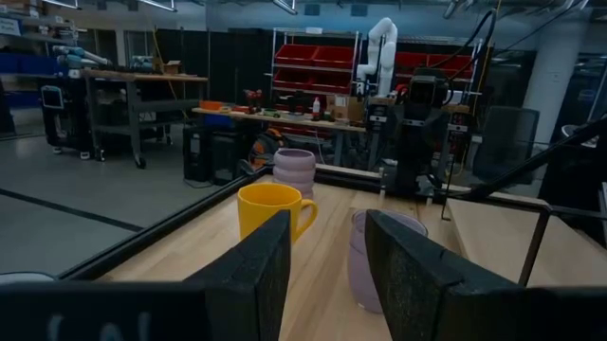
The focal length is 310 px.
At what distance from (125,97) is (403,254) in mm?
4255

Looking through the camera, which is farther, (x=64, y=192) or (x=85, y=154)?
(x=85, y=154)

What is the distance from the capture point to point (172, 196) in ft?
9.363

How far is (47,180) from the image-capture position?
2964mm

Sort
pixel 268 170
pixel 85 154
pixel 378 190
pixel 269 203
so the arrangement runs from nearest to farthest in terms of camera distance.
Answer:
pixel 269 203, pixel 378 190, pixel 268 170, pixel 85 154

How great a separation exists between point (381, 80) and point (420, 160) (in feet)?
5.676

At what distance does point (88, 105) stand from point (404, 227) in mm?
4467

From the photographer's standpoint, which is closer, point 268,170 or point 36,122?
point 268,170

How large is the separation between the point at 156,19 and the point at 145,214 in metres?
3.531

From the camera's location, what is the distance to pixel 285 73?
3743mm

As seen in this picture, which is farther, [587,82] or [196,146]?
[587,82]

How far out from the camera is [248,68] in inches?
159.46

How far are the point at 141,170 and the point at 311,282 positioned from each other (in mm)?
3609

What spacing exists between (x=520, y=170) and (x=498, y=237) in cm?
29.9

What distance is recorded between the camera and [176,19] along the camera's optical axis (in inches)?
179.94

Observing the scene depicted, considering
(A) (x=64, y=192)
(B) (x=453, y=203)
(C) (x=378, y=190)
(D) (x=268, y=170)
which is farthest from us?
(A) (x=64, y=192)

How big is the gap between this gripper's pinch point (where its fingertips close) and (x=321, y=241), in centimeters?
40.5

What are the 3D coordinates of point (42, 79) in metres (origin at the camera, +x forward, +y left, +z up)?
(3.669, 3.184, 1.146)

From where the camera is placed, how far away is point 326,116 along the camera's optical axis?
289.8cm

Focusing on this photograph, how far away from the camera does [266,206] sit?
392 millimetres

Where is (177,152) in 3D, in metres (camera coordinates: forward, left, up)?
(4.269, 1.783, 0.291)

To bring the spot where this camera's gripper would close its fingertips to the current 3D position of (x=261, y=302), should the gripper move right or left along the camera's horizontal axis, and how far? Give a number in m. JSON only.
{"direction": "left", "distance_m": 0.019}

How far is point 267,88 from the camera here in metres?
4.020

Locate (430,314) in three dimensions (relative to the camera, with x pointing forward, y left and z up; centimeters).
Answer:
(6.5, -2.6, -3.0)

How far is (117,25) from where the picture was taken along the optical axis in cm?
455.3

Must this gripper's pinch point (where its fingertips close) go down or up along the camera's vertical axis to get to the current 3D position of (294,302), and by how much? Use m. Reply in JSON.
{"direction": "down", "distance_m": 0.133}

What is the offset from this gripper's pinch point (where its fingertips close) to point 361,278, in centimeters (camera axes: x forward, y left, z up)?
(24.4, -5.4, -10.2)
